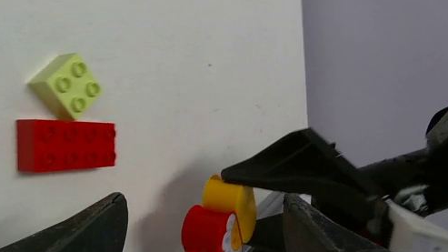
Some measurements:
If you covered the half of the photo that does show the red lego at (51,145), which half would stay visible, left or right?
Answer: Right
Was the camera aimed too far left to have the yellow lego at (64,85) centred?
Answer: No
